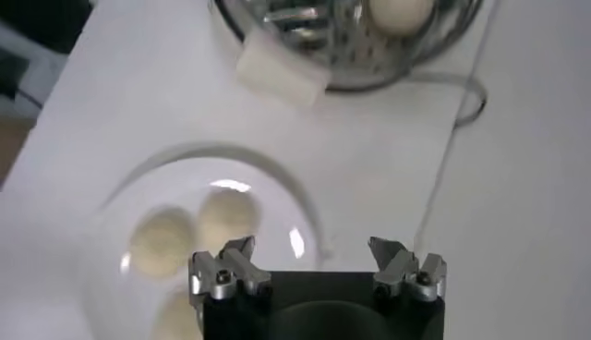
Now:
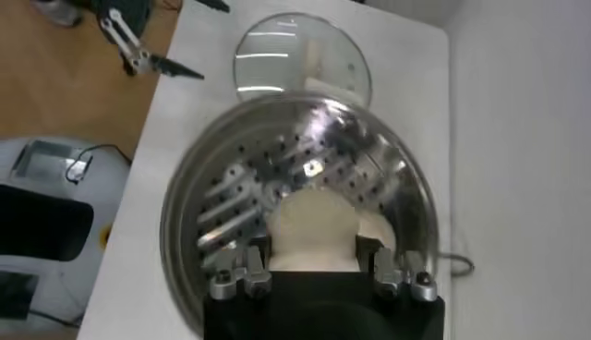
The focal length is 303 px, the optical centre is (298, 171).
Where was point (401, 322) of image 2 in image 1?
on the gripper
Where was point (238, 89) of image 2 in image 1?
out of view
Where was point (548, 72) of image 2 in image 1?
out of view
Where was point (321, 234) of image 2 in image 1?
out of view
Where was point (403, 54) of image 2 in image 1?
out of view
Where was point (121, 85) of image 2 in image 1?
out of view
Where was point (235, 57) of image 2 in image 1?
out of view
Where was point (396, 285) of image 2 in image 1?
on the gripper
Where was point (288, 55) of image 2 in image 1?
out of view
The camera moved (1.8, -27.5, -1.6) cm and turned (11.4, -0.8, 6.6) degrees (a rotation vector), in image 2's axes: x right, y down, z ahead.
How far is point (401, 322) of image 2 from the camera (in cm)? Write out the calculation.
Match in image 1: it moves with the camera, so can't triangulate
Depth ≈ 13.3 cm
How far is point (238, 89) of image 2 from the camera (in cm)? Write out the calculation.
Match in image 1: out of view, so can't triangulate
Depth ≈ 56.0 cm
